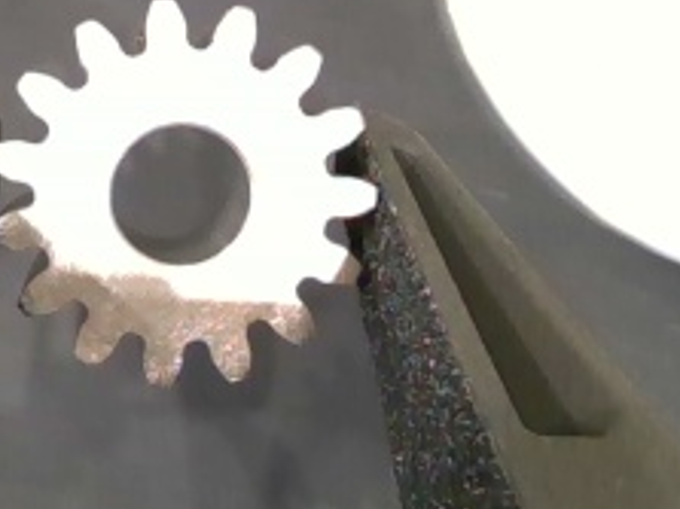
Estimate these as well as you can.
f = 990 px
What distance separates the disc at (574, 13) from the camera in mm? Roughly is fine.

About 205 mm

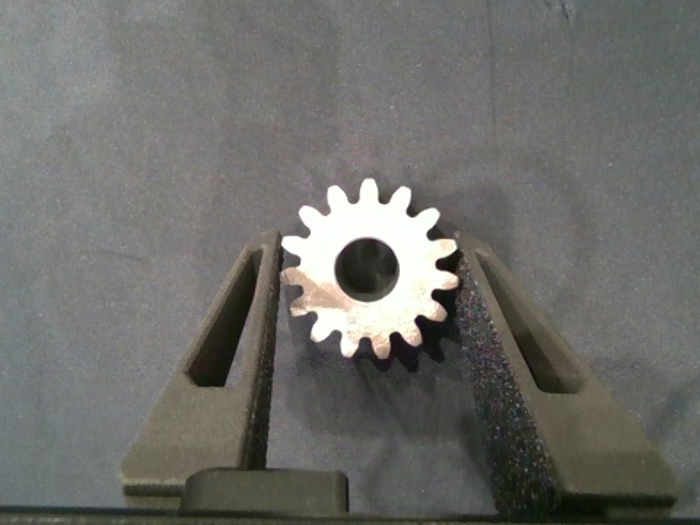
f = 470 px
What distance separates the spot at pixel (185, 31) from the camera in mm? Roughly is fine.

About 135 mm

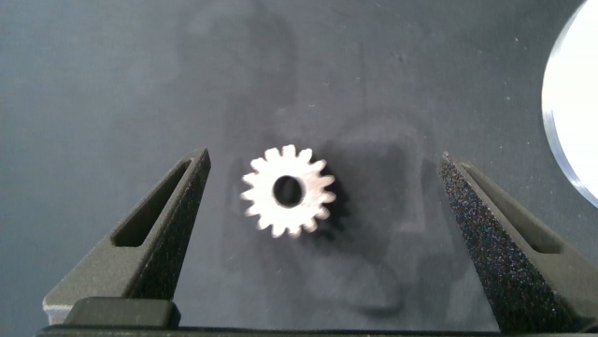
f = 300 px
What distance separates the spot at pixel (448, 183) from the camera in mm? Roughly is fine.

About 116 mm

